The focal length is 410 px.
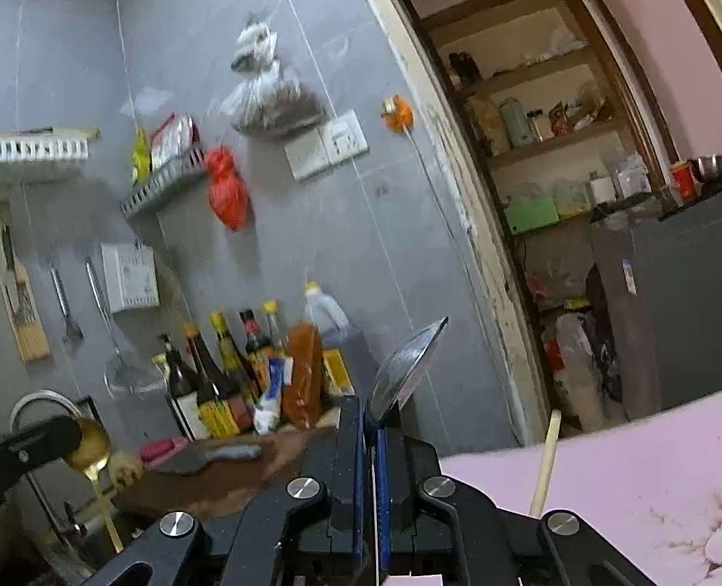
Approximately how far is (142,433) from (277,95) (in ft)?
2.538

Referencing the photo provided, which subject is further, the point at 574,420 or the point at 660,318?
the point at 574,420

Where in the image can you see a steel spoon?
(408, 363)

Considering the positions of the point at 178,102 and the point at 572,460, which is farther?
the point at 178,102

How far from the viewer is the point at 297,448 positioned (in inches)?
23.07

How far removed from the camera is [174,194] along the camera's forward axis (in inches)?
36.25

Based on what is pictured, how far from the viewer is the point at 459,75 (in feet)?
5.871

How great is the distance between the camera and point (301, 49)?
0.755 meters

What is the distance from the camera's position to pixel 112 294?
0.800 m

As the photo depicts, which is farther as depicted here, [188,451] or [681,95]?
[681,95]

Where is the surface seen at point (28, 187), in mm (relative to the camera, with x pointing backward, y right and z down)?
(-662, -744, -243)

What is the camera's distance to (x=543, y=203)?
1685mm

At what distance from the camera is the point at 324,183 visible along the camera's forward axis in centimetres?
79.9

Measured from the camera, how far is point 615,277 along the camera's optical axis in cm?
113.6

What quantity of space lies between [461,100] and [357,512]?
205.6 cm

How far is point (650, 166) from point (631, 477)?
1750 millimetres

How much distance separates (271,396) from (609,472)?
0.625 m

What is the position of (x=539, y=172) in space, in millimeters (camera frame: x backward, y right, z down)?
(-1828, 889, -606)
